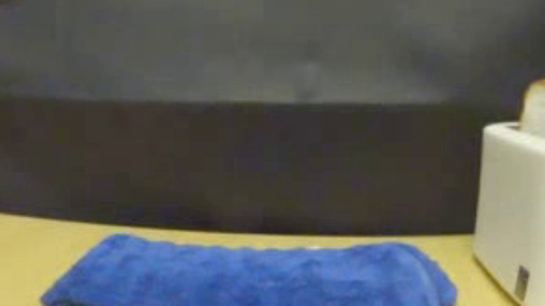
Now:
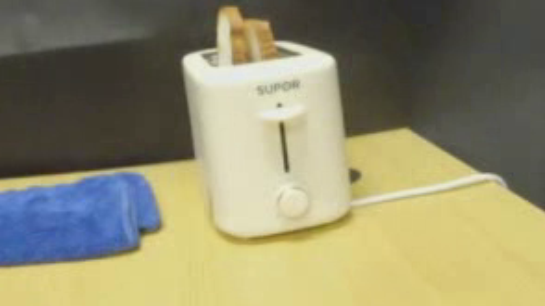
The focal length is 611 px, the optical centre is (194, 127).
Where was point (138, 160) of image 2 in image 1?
[410, 230]
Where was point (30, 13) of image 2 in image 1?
[315, 59]
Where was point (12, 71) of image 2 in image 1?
[284, 119]
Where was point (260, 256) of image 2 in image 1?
out of view
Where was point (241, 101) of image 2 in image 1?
out of view
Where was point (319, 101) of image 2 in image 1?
out of view
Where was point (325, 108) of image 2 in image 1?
out of view
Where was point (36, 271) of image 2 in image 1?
out of view
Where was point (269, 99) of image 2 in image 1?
out of view
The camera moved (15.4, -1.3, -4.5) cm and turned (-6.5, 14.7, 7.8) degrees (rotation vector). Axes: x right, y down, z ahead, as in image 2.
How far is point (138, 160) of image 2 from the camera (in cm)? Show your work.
Same point in image 1: (410, 230)
Lens distortion: too large to triangulate
Depth by eye: about 82.4 cm
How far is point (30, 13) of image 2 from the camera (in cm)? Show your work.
Same point in image 1: (315, 59)
Lens distortion: too large to triangulate
Depth by eye: about 77.0 cm
